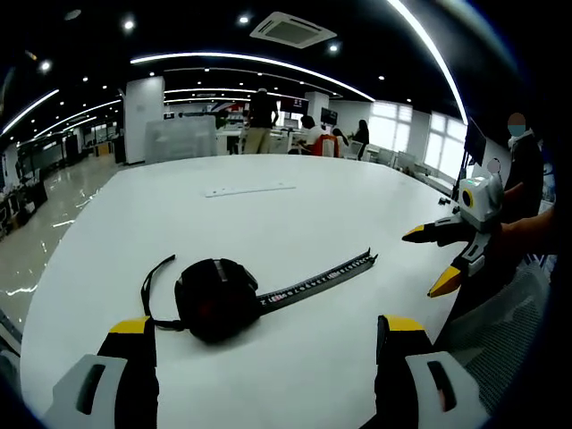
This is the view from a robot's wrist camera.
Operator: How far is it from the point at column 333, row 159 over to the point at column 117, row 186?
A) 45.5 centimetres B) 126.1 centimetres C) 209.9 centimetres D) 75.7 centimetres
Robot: B
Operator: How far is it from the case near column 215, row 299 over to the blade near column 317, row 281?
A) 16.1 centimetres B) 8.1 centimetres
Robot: A
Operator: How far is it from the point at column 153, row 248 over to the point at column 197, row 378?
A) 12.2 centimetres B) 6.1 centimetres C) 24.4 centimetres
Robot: C
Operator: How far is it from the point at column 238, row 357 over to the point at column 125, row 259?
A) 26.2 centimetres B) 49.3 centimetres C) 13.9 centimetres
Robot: A
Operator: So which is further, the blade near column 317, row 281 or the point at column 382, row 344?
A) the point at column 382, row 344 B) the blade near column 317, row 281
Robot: B
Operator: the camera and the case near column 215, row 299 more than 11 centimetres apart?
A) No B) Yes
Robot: B
